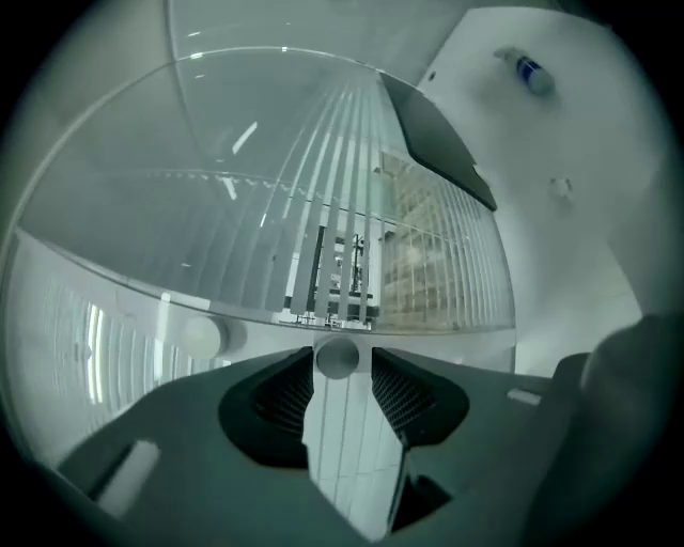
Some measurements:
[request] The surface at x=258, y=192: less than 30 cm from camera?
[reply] yes
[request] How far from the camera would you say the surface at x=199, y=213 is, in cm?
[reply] The camera is 14 cm from the surface at x=199, y=213.
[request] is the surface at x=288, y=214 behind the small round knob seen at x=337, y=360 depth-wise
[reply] yes
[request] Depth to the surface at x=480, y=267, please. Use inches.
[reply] 9 in.
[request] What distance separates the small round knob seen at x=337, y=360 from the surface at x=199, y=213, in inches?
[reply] The distance is about 8 in.
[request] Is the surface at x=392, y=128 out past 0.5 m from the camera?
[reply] no
